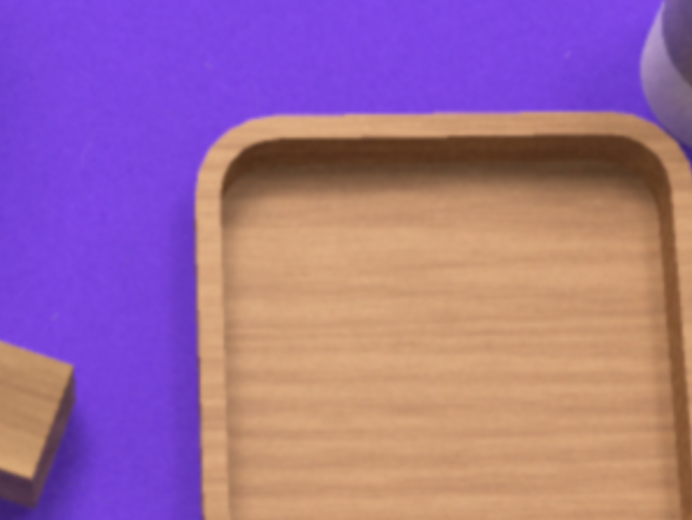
measured depth of point (546, 500) (inches)	37
measured depth of point (674, 362) (inches)	37
measured depth of point (481, 199) (inches)	38
